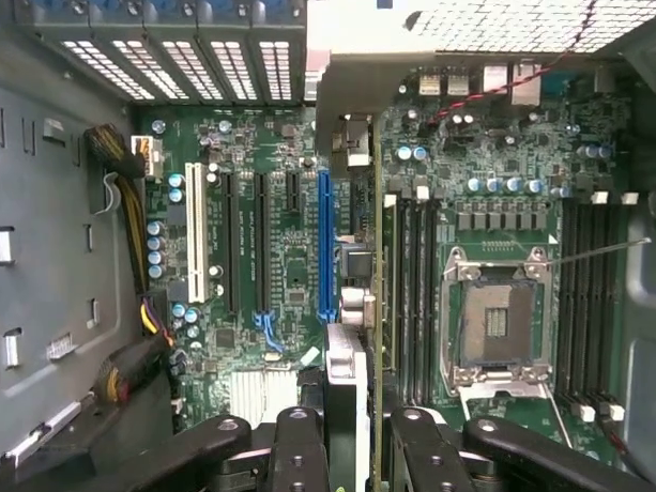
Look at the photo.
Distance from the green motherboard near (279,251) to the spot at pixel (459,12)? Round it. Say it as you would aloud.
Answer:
seventeen centimetres
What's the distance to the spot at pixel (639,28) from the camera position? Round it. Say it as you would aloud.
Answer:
twenty-one centimetres
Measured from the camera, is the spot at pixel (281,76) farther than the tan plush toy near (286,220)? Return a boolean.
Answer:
not visible
